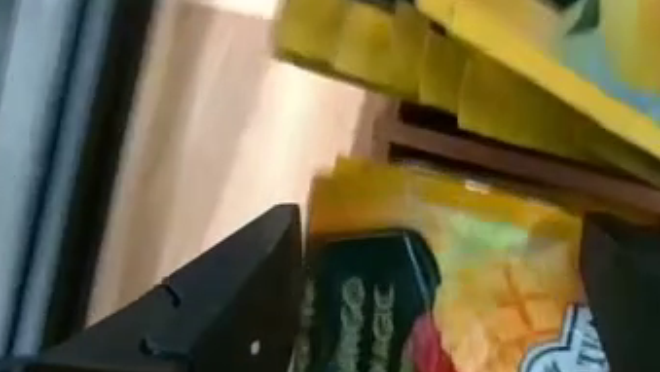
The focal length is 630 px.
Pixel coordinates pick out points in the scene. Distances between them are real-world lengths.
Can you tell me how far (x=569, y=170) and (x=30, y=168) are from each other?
17.7cm

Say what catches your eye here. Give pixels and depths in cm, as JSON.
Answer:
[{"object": "yellow-green tea sachet", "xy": [435, 335], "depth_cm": 10.7}]

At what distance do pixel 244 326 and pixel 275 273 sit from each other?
0.013 m

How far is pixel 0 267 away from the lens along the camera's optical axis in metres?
0.226

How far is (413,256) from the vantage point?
0.107m

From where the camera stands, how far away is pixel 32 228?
0.216m

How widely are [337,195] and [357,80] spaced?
20 millimetres

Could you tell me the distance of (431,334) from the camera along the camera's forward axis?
0.350ft

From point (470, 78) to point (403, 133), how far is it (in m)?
0.026

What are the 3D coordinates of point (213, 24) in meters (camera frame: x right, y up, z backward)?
(-0.037, 0.052, -0.203)

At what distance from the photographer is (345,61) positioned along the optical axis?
0.100 metres

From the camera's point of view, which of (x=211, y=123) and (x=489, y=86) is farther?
(x=211, y=123)

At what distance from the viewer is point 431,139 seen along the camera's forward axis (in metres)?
0.119

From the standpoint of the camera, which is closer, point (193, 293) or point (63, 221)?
point (193, 293)

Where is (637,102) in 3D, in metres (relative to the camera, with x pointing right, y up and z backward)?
(0.048, 0.013, -0.093)

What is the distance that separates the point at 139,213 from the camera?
213 mm

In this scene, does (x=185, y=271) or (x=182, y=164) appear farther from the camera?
(x=182, y=164)

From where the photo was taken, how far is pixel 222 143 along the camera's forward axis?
0.655 ft
